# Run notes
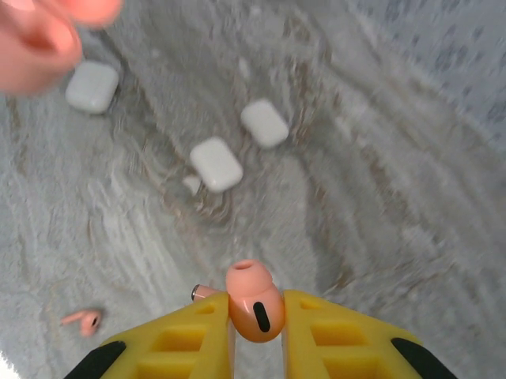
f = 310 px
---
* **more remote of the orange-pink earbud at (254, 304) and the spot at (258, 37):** The spot at (258, 37).
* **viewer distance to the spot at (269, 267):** 331 mm.
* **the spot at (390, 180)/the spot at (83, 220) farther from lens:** The spot at (390, 180).
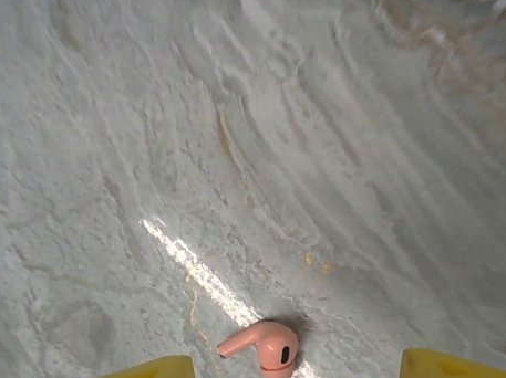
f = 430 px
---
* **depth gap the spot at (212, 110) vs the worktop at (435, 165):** 32 mm.
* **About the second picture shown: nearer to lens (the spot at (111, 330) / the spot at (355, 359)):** The spot at (355, 359).
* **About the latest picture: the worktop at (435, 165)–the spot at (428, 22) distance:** 50 mm.
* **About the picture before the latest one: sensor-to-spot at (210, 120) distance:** 372 mm.
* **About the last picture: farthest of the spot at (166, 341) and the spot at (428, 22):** The spot at (166, 341).
